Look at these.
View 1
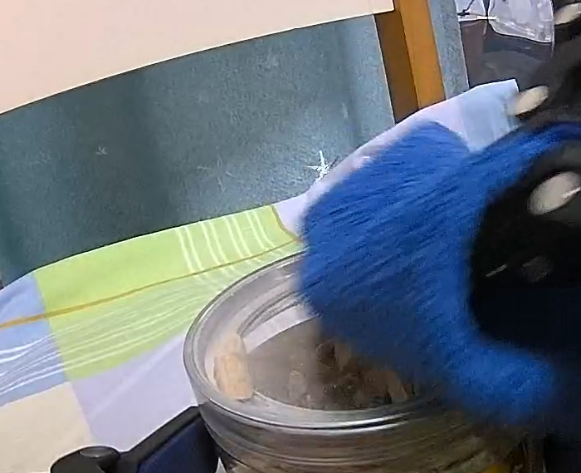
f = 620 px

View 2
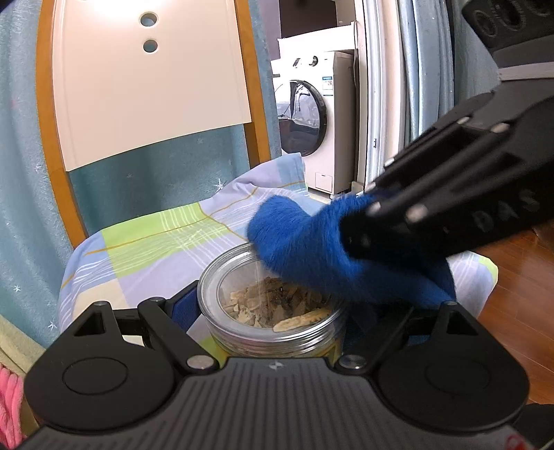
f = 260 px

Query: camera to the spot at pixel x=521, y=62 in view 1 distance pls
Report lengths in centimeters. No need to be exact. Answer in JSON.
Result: {"result_cm": 135}
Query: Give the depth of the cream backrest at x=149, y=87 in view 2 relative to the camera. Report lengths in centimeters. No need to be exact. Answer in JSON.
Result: {"result_cm": 31}
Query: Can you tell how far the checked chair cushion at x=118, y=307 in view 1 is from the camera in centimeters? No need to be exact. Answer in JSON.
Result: {"result_cm": 35}
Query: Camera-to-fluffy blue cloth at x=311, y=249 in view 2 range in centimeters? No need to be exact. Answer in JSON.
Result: {"result_cm": 10}
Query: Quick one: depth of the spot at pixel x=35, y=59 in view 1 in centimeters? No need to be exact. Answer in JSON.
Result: {"result_cm": 35}
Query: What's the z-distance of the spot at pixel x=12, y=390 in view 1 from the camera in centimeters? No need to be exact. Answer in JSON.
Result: {"result_cm": 29}
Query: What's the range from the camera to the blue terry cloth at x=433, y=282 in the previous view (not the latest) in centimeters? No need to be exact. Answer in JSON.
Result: {"result_cm": 9}
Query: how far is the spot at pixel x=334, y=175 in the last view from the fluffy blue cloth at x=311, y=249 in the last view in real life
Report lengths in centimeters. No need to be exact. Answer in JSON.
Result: {"result_cm": 135}
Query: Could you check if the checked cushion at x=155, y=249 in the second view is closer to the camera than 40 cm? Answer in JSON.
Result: {"result": true}
